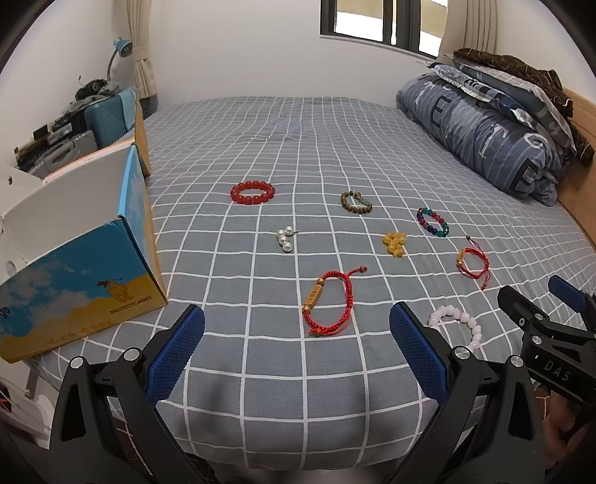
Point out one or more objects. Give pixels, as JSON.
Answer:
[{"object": "red bead bracelet", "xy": [253, 192]}, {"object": "box", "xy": [86, 261]}, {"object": "red cord bracelet", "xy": [330, 302]}]

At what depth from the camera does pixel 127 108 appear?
0.792 meters

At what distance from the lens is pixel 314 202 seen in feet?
1.182

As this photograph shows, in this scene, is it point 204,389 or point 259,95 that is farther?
point 259,95

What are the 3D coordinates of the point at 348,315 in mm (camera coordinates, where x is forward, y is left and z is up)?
(205, -49, -67)

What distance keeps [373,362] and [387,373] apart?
0.053 feet

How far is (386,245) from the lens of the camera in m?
0.294

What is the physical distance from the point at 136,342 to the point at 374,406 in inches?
8.90

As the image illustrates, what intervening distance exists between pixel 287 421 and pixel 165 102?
1.548 m

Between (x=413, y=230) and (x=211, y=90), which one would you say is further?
(x=211, y=90)

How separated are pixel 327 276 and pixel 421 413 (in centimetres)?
17.3

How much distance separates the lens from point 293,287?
0.238 m

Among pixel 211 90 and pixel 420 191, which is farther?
pixel 211 90

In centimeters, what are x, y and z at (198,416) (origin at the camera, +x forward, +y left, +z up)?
(13.3, 7.8, -13.7)

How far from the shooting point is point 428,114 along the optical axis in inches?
30.84

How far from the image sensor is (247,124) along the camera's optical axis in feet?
2.658

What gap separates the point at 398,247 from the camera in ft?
0.943

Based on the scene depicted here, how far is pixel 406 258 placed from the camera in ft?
0.909
